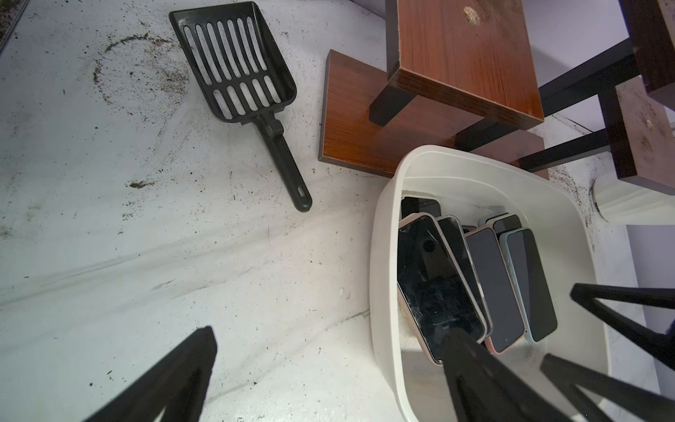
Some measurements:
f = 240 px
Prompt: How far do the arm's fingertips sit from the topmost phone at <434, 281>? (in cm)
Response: 24.6 cm

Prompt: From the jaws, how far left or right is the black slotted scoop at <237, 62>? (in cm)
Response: 11.1 cm left

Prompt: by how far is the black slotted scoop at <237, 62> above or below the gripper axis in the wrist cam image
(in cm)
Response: 10.6 cm up

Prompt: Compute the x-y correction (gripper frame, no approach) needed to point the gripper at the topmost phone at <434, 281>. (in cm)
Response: 13.0 cm right, then 12.6 cm down

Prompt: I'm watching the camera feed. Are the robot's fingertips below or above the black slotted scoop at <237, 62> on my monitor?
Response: below

